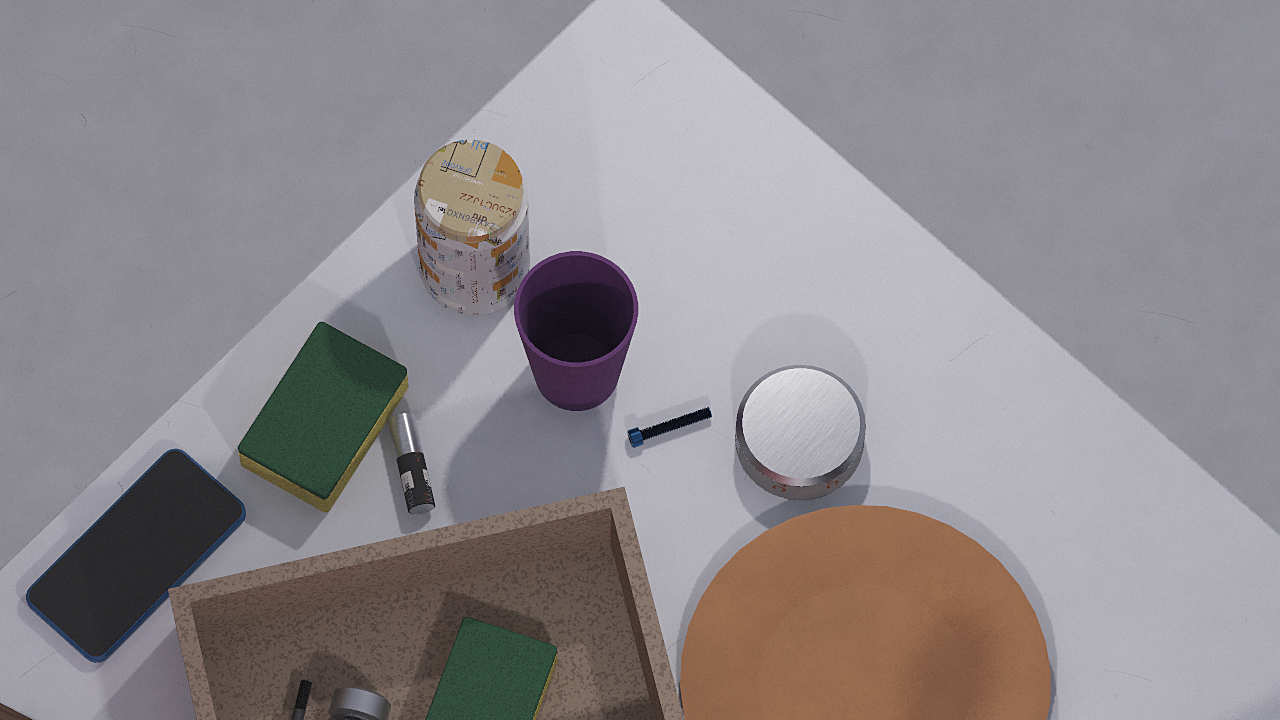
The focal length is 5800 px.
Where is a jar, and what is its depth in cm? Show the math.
Position in the image: (472, 227)
Edges: (416, 230), (528, 224)
Apparent span = sqrt((528 - 416)**2 + (230 - 224)**2) = 112 px
Actual span ~ 7.2 cm
Distance = focal length * actual span / apparent span = 5800 * 7.2 / 112 = 372.9 cm
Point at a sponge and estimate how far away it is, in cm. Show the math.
Position in the image: (323, 416)
Edges: (278, 486), (367, 347)
Apparent span = sqrt((367 - 278)**2 + (486 - 347)**2) = 165 px
Actual span ~ 11.0 cm
Distance = focal length * actual span / apparent span = 5800 * 11.0 / 165 = 386.7 cm
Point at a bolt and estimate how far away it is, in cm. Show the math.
Position in the image: (666, 426)
Edges: (629, 439), (710, 412)
Apparent span = sqrt((710 - 629)**2 + (439 - 412)**2) = 85 px
Actual span ~ 5.7 cm
Distance = focal length * actual span / apparent span = 5800 * 5.7 / 85 = 388.9 cm
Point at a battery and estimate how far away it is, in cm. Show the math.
Position in the image: (411, 463)
Edges: (400, 414), (422, 512)
Apparent span = sqrt((422 - 400)**2 + (512 - 414)**2) = 100 px
Actual span ~ 6.9 cm
Distance = focal length * actual span / apparent span = 5800 * 6.9 / 100 = 400.2 cm
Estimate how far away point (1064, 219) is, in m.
4.556
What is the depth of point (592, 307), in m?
3.810
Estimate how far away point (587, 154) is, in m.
3.898
